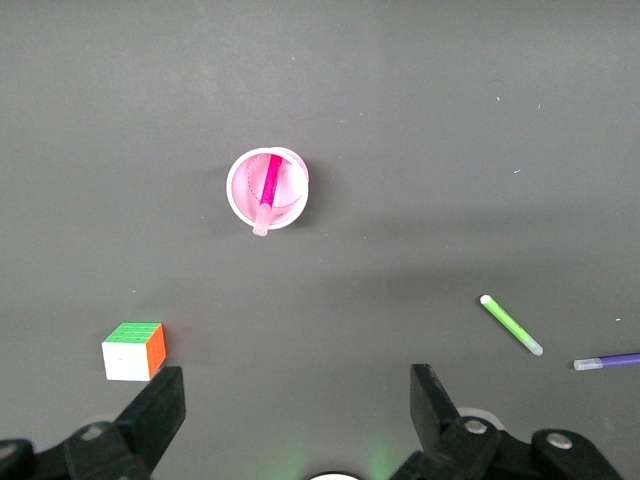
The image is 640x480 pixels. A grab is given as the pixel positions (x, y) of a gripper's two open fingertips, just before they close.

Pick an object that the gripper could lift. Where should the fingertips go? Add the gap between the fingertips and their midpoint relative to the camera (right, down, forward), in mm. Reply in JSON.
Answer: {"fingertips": [[233, 218], [278, 188]], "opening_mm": 64, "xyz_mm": [-77, -47, 447]}

